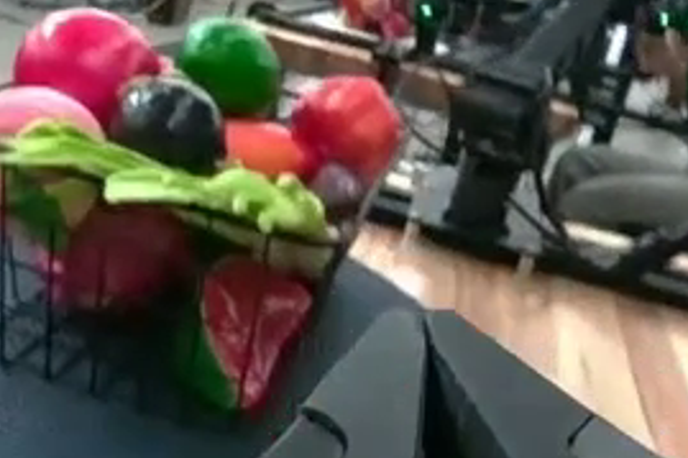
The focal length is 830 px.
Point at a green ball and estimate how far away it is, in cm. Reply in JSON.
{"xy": [226, 60], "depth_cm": 51.5}
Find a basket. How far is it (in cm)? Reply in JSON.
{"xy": [88, 298], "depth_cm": 44.6}
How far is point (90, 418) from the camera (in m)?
0.405
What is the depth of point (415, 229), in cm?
75.5
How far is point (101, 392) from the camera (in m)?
0.427
